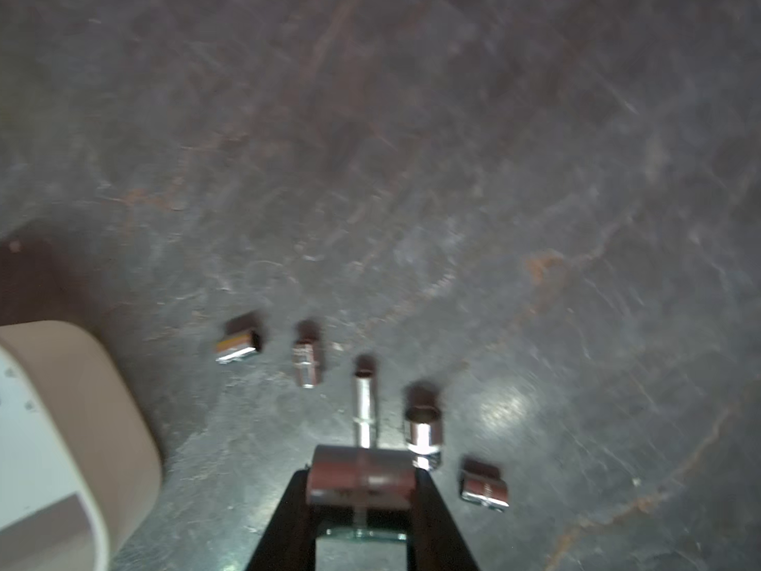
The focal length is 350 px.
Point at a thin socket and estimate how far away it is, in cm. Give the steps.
Position in the image: (304, 347)
Edges: (302, 339), (310, 388)
Apparent size = sqrt((310 - 302)^2 + (388 - 339)^2) = 50 px
Actual size ≈ 2.9 cm
Distance from the camera = focal length * actual size / apparent size = 350 * 2.9 / 50 = 20.3 cm
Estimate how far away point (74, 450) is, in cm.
18.0
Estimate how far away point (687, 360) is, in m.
0.198
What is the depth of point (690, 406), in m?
0.201
